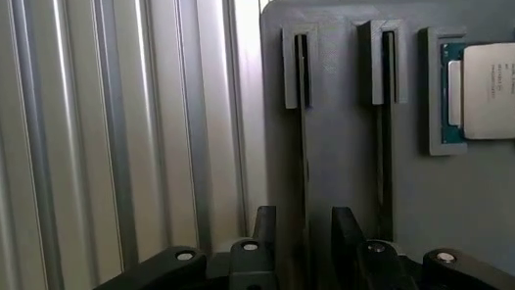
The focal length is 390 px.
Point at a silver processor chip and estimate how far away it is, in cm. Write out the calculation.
Pixel: (505, 74)
Endpoints: (504, 43), (504, 138)
Span in the image = 138 - 43 = 95 px
Real span: about 4.2 cm
Distance from the camera = focal length * real span / span in the image = 390 * 4.2 / 95 = 17.2 cm
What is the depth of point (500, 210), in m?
0.19
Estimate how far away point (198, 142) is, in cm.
19.5
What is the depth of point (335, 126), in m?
0.18
